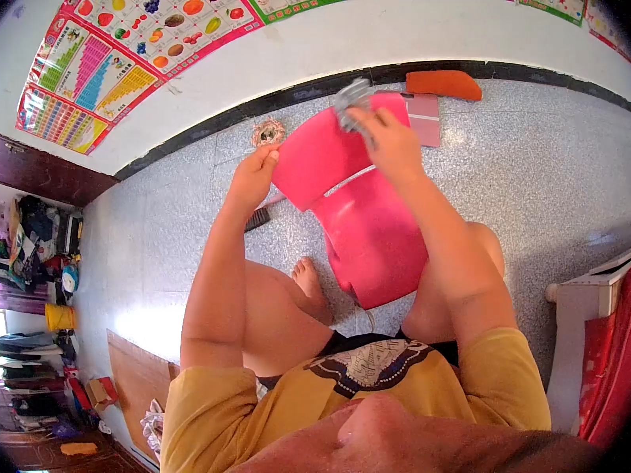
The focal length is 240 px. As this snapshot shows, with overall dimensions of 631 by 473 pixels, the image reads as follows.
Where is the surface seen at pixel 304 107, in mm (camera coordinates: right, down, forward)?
(-43, -553, 938)

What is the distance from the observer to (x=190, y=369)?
258 millimetres

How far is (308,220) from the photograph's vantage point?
2.839ft

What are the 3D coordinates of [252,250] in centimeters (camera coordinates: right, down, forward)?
(-24.1, 5.4, 91.0)

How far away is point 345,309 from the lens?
783 millimetres

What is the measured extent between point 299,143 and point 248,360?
396mm

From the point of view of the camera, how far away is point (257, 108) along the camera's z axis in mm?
934

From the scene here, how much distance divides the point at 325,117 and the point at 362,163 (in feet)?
0.50

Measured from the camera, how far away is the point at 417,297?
461mm

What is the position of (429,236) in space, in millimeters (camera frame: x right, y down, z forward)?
(184, 1, 360)

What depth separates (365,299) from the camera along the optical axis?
1.801ft

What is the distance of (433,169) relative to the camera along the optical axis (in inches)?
29.65

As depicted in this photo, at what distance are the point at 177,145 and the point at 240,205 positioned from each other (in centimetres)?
106.5

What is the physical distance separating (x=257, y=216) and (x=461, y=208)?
744 millimetres

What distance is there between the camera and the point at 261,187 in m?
0.36

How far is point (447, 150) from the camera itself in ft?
2.44

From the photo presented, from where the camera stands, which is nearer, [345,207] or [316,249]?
[345,207]

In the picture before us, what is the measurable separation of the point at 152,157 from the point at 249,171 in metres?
1.18

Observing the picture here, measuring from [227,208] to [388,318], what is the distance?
0.63 m
